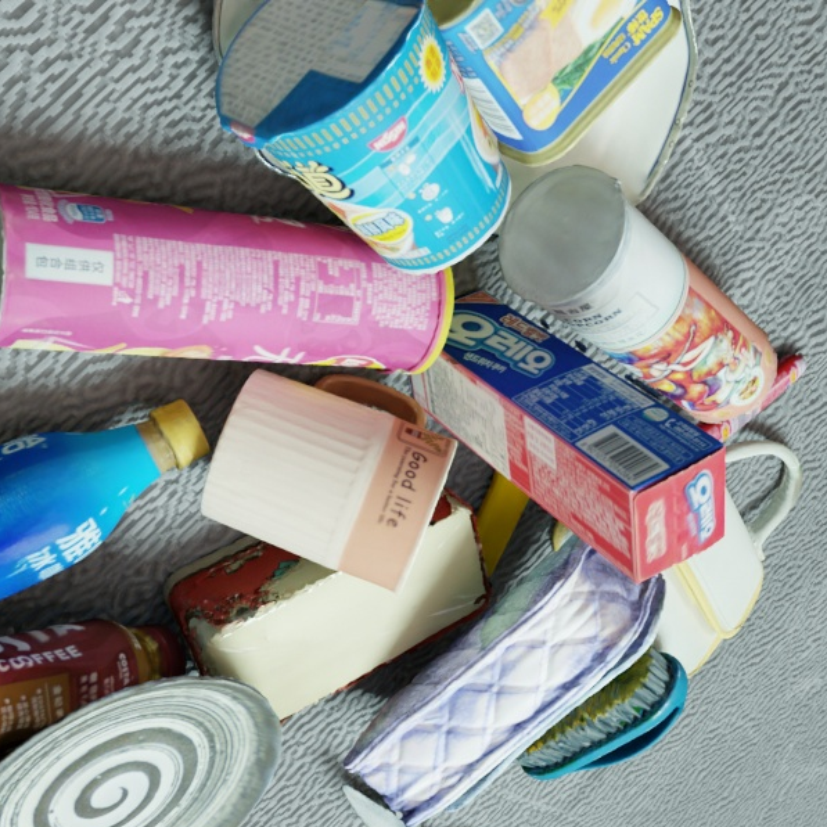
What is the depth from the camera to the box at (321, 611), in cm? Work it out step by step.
Edge pixels: (192, 658), (474, 524)
Physical size across the line of sight ≈ 17.2 cm
Size in the image = √((474 − 192)² + (658 − 524)²) = 312 px
Focal length ≈ 1270 px
Distance = focal length × physical size ÷ size in the image = 1270 × 17.2 ÷ 312 = 70.0 cm
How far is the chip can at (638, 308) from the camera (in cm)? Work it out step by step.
Edge pixels: (523, 189), (750, 415)
Physical size across the line of sight ≈ 17.5 cm
Size in the image = √((750 − 523)² + (415 − 189)²) = 320 px
Distance = focal length × physical size ÷ size in the image = 1270 × 17.5 ÷ 320 = 69.5 cm
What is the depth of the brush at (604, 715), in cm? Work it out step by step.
Edge pixels: (536, 778), (681, 663)
Physical size across the line of sight ≈ 12.3 cm
Size in the image = √((681 − 536)² + (778 − 663)²) = 185 px
Distance = focal length × physical size ÷ size in the image = 1270 × 12.3 ÷ 185 = 84.4 cm
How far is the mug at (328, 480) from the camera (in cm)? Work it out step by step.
Edge pixels: (220, 436), (430, 519)
Physical size across the line of sight ≈ 11.4 cm
Size in the image = √((430 − 220)² + (519 − 436)²) = 226 px
Distance = focal length × physical size ÷ size in the image = 1270 × 11.4 ÷ 226 = 64.1 cm
